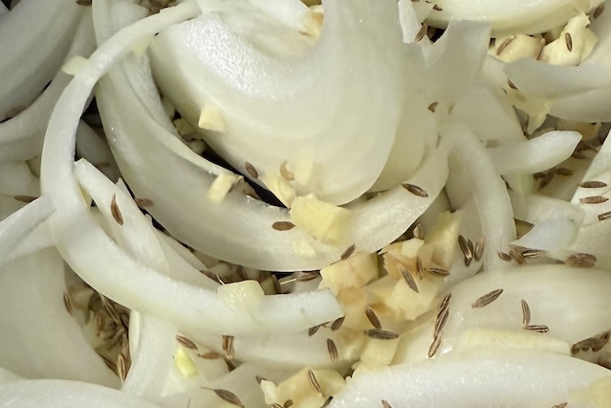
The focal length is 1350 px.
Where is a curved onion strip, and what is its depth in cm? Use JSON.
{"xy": [112, 258], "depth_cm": 21.2}
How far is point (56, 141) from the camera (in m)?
0.22
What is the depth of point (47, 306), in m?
0.22
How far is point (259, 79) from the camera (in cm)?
22.2
